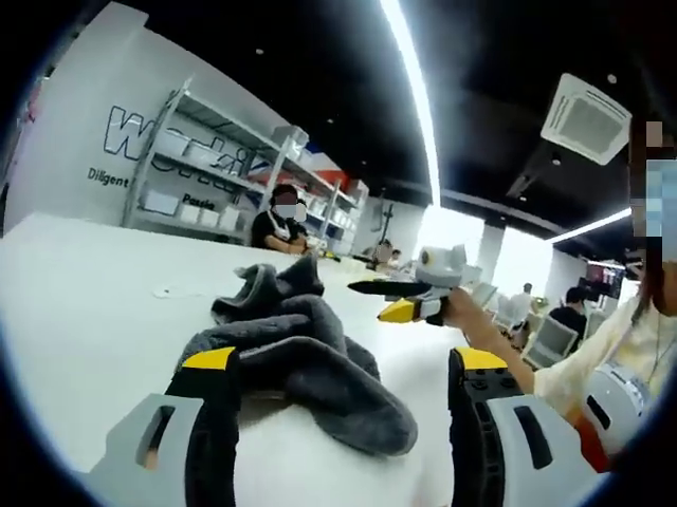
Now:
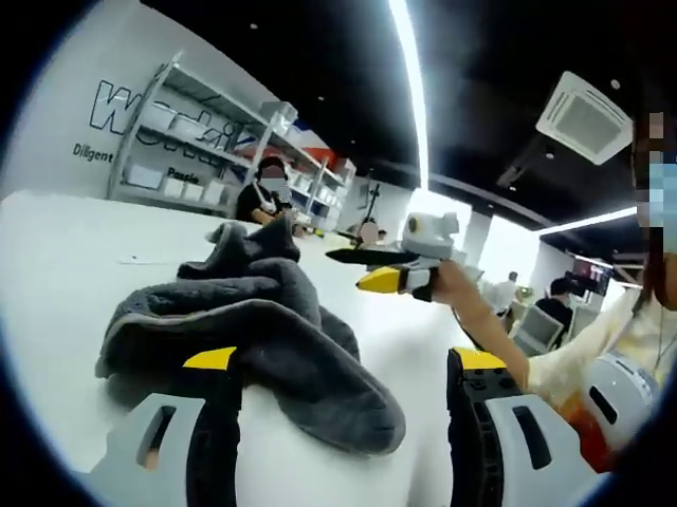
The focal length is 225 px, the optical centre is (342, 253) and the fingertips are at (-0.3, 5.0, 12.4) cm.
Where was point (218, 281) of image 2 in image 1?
[261, 321]
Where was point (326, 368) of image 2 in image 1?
[353, 388]
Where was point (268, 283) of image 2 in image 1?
[300, 319]
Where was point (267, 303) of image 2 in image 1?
[305, 339]
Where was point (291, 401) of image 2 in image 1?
[324, 416]
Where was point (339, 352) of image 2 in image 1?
[363, 375]
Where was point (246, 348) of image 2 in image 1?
[288, 374]
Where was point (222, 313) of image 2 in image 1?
[270, 349]
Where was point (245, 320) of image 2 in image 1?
[289, 354]
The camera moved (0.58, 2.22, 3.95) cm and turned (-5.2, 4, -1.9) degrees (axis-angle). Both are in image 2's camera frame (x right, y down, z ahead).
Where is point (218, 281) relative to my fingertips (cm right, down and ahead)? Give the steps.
Same point in image 1: (261, 321)
Lens distortion: too large to triangulate
Estimated depth ≈ 16.3 cm
Right of the camera ≈ -10.2 cm
Down from the camera ≈ 2.3 cm
From the fingertips = (right, down, depth) - fingertips = (-10.2, 2.3, 16.3) - (-0.3, 5.0, 12.4) = (-9.9, -2.7, 3.9) cm
Would the fingertips close on that exact spot? no
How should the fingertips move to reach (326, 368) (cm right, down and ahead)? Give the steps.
Same point in image 1: (353, 388)
Lens distortion: too large to triangulate
Estimated depth ≈ 14.7 cm
Right of the camera ≈ -1.1 cm
Down from the camera ≈ 8.3 cm
From the fingertips = (right, down, depth) - fingertips = (-1.1, 8.3, 14.7) - (-0.3, 5.0, 12.4) = (-0.8, 3.3, 2.3) cm
Would the fingertips close on that exact spot? no
